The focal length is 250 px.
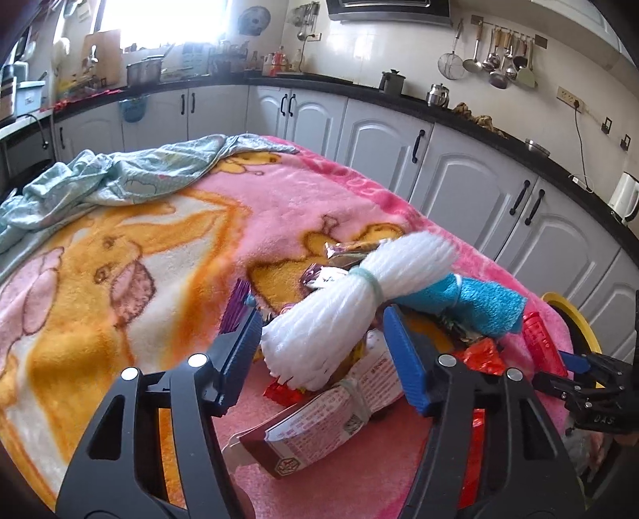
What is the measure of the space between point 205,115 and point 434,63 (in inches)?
54.85

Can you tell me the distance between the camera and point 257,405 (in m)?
0.13

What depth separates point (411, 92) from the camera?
1146mm

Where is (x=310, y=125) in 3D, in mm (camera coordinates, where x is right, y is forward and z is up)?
(-47, 1103, 636)

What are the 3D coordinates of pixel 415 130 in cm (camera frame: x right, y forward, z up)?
(34.0, 75.1, 43.9)

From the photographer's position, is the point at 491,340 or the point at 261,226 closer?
the point at 491,340

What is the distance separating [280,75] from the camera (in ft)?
3.90

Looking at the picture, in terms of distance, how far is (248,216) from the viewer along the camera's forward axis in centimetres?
28.2

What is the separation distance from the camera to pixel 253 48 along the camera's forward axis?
147.3 centimetres

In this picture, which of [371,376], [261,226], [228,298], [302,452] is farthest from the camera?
[261,226]

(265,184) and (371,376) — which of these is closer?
(371,376)

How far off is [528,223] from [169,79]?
213.2 cm

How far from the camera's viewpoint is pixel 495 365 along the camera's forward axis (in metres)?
0.10

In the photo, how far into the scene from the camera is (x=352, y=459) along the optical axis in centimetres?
10.7

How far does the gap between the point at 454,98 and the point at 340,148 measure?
0.73 meters

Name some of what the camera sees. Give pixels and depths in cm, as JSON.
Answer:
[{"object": "banded printed paper packet", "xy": [320, 415], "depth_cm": 10.4}]

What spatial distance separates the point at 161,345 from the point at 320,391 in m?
0.11

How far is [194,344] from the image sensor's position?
14.7 cm
